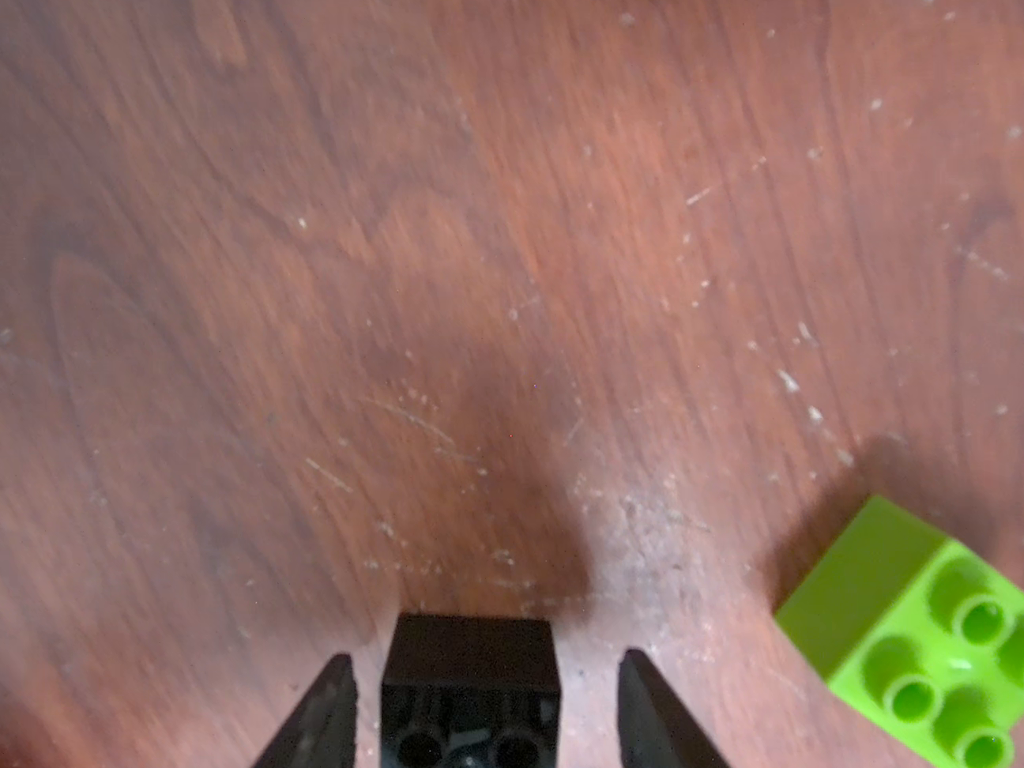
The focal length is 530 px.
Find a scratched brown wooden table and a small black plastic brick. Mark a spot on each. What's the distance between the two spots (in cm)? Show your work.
Scratched brown wooden table: pixel (484, 209), depth ≈ 9.9 cm
Small black plastic brick: pixel (470, 709), depth ≈ 8.8 cm
Gap in the image plane ≈ 8.0 cm
Depth gap = 9.9 − 8.8 = 1.1 cm
Straight-line distance = √(gap in the image plane² + depth gap²) = √(8.0² + 1.1²) = 8.1 cm
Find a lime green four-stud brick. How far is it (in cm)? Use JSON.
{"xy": [927, 636], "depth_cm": 9.1}
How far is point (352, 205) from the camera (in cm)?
9.9
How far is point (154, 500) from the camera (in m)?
0.109
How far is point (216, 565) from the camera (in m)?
0.111
